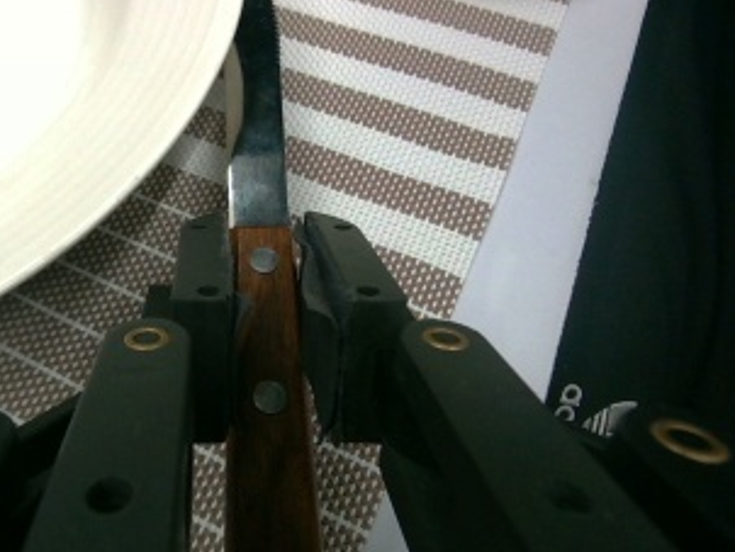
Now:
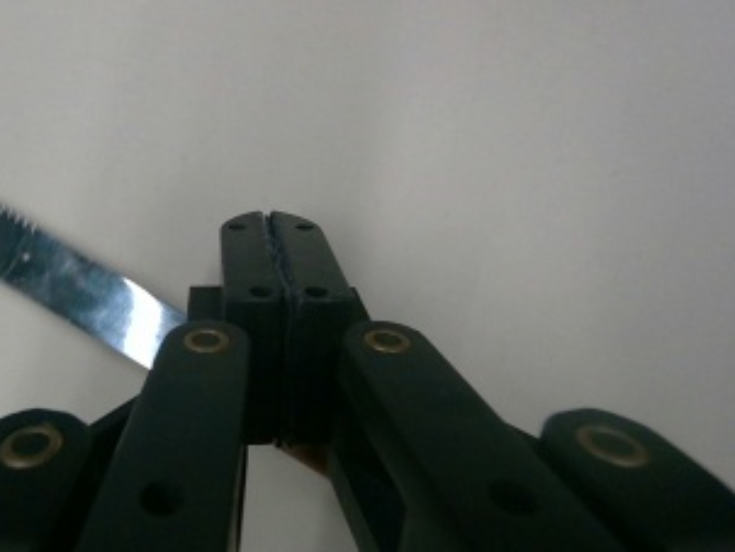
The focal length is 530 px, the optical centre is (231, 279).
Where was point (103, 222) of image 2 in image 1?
out of view
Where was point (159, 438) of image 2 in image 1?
on the gripper
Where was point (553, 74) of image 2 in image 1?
out of view
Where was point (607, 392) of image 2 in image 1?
out of view
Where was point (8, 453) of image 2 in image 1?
on the gripper
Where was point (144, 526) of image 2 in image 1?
on the gripper
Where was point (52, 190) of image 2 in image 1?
out of view
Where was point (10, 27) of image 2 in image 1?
out of view
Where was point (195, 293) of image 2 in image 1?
on the gripper
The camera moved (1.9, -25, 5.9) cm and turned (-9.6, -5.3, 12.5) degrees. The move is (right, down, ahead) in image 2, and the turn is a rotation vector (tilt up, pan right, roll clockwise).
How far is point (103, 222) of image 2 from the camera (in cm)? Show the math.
In image 1: out of view, so can't triangulate
Estimated depth: about 12.3 cm
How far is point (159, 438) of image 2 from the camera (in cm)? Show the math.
In image 1: it moves with the camera, so can't triangulate
Estimated depth: about 5.9 cm
